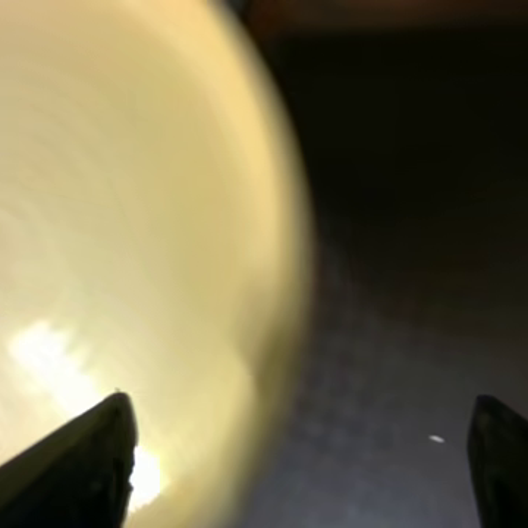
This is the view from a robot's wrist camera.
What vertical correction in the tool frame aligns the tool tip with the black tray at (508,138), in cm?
Up by 2.3 cm

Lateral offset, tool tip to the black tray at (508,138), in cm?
Right by 11.9 cm

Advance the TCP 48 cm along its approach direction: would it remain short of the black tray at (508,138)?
No

